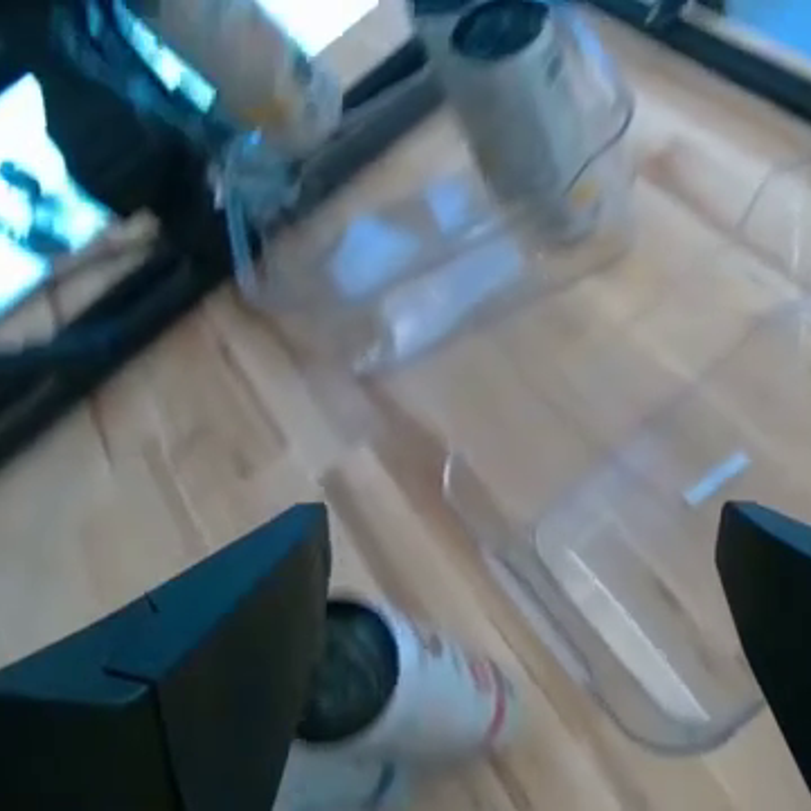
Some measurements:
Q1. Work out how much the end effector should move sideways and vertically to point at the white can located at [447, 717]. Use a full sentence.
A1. The planar move that aligns the end effector with the white can located at [447, 717] is 1.7 cm to the left and 16.9 cm down.

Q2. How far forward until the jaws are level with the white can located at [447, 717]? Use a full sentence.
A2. In the gripper's forward direction, the gap from the tips to the white can located at [447, 717] measures 13.8 cm.

